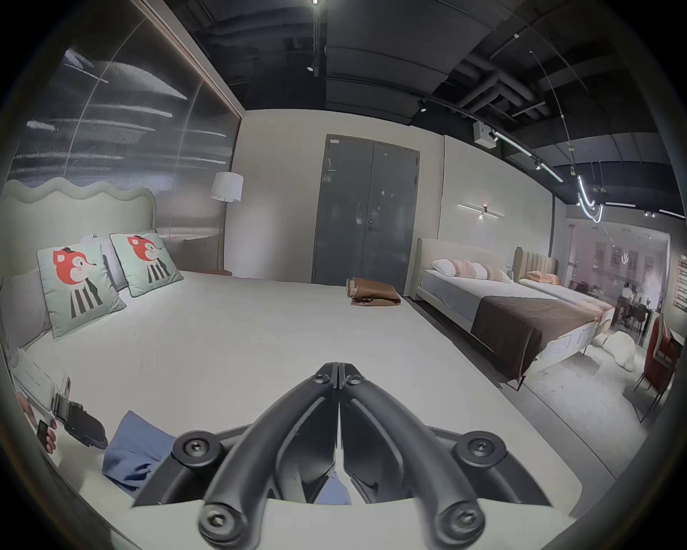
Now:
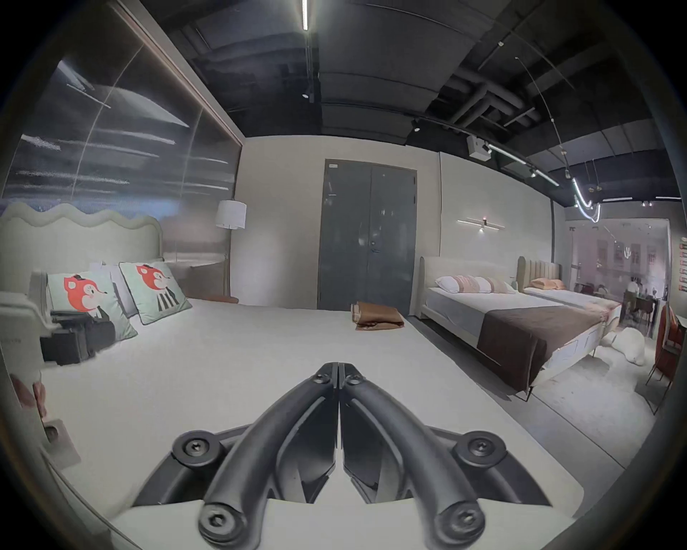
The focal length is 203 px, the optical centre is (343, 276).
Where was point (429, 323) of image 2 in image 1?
[423, 304]
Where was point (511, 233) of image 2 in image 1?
[510, 223]
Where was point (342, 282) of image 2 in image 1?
[338, 259]
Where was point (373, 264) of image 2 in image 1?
[369, 243]
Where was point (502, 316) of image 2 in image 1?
[498, 303]
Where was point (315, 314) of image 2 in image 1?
[310, 289]
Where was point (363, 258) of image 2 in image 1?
[360, 236]
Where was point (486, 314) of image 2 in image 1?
[481, 299]
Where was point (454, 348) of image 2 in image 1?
[448, 331]
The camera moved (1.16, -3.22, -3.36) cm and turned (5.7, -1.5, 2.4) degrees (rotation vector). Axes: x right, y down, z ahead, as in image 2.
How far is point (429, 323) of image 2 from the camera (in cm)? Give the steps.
In image 1: (423, 304)
Lens distortion: too large to triangulate
Estimated depth ≈ 275.1 cm
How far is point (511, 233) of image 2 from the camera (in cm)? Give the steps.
In image 1: (510, 223)
Lens distortion: too large to triangulate
Estimated depth ≈ 306.1 cm
